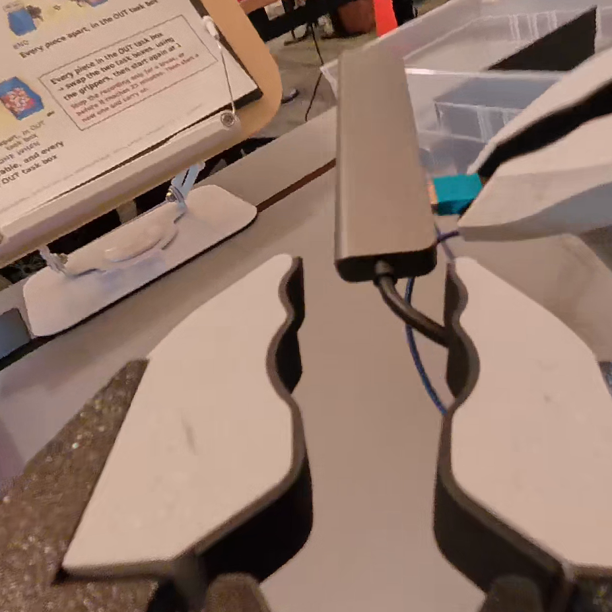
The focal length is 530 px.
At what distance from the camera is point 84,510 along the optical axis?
0.072 m

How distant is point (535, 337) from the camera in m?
0.092

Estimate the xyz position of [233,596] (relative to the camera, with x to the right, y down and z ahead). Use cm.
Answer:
(-0.7, 3.2, 6.0)

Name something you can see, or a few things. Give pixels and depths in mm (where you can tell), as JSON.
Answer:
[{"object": "clear plastic box", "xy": [498, 30]}, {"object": "hub", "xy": [378, 153], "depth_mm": 164}]

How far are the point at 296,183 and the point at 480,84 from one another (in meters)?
0.273

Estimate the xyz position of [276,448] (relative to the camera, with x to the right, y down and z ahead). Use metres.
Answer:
(-0.003, 0.020, 0.077)

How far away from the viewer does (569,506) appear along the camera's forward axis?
0.064 meters

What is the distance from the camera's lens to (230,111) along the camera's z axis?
0.459 meters

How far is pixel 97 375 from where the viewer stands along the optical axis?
1.352 feet

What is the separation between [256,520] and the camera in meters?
0.068

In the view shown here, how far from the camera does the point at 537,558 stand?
6.0 cm

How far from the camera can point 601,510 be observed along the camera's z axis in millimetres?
63
